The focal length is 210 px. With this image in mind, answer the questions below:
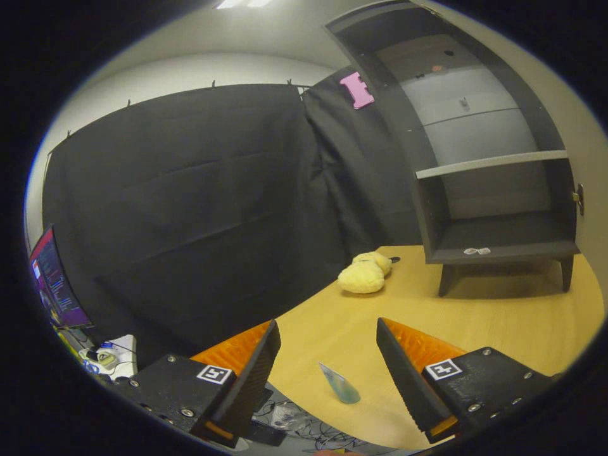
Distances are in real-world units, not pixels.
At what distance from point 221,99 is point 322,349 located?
4.306 feet

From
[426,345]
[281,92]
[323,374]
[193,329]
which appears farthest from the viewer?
[281,92]

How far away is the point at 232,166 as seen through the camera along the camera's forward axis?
886 millimetres

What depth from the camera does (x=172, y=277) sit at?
0.718 m

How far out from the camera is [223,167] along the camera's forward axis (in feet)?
2.838

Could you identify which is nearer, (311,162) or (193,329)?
(193,329)

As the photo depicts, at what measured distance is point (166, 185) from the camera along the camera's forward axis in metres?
0.724

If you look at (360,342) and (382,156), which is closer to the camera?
(360,342)

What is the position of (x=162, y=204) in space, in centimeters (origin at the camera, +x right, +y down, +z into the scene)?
(-59.4, -11.8, 71.5)

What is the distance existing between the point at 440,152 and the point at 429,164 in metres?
0.124

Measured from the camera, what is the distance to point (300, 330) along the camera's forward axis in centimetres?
47.1

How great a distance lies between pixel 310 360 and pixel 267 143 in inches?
41.55

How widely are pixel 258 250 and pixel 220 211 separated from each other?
0.263m

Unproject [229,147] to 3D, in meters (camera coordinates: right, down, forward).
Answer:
(-0.365, -0.437, 0.883)

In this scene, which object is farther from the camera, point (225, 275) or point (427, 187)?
point (225, 275)

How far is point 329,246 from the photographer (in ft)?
3.586

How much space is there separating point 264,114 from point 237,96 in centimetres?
22.9

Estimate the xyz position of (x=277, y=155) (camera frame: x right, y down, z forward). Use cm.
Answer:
(-14.4, -42.9, 101.2)

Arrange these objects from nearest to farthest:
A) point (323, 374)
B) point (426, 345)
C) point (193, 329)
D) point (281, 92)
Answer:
point (426, 345) → point (323, 374) → point (193, 329) → point (281, 92)

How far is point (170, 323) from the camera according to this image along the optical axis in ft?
2.236

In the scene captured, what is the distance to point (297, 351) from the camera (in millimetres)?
384

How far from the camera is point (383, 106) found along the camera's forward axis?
31.5 cm

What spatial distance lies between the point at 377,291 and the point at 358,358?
0.879 feet
